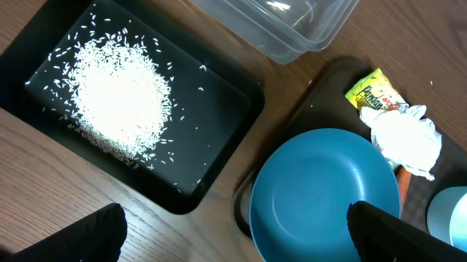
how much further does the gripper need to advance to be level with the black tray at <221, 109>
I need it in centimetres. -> Roughly 23.5 centimetres.
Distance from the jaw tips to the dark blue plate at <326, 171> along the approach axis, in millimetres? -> About 210 millimetres, forward only.
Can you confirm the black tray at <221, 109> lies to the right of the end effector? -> No
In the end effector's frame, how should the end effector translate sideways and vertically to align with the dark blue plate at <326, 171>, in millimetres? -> Shift 132 millimetres right and 128 millimetres down.
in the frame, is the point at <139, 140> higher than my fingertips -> Yes.
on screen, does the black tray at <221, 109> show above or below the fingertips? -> The black tray at <221, 109> appears above the fingertips in the image.
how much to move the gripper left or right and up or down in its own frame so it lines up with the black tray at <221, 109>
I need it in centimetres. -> Move 1.8 centimetres left and 4.3 centimetres down.
